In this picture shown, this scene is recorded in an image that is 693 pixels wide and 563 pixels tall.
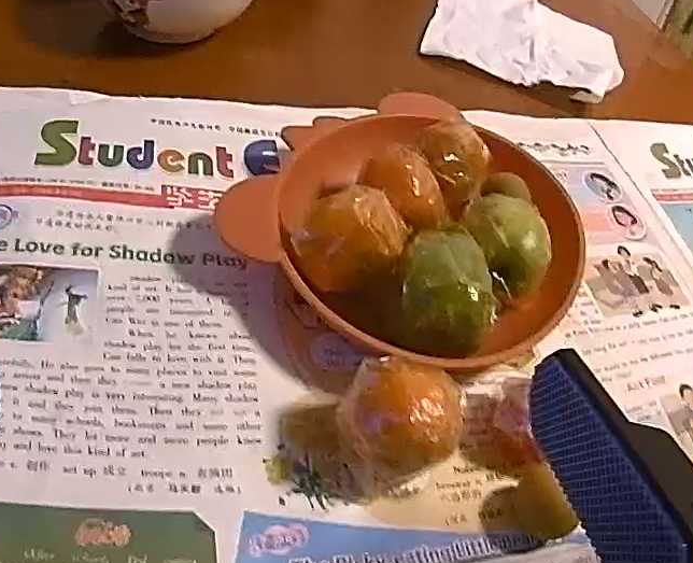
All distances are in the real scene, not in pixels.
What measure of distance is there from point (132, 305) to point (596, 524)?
0.635 feet

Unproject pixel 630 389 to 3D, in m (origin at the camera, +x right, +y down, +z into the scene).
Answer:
(0.128, 0.052, 0.279)

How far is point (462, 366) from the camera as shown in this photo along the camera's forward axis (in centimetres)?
23.3

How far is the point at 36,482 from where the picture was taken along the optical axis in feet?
0.627

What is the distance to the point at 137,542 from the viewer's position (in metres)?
0.189

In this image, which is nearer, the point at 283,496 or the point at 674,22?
the point at 283,496

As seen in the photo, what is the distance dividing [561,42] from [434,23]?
0.384 ft

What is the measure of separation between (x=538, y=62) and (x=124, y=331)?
1.165 feet

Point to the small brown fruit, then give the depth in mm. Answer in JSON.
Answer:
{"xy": [541, 498], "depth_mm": 213}

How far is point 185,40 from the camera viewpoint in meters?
0.365

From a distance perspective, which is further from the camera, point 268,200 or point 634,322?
point 634,322

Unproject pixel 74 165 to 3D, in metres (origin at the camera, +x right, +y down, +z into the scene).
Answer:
(-0.121, -0.050, 0.276)

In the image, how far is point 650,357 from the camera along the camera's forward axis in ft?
0.963

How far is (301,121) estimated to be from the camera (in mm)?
341

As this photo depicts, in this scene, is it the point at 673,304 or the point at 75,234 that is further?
the point at 673,304

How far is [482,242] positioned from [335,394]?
0.085 meters

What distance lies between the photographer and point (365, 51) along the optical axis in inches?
16.33

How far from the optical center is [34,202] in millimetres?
258

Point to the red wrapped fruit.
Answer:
[523,428]

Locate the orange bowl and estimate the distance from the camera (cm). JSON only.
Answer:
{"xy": [567, 267], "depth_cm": 28.9}
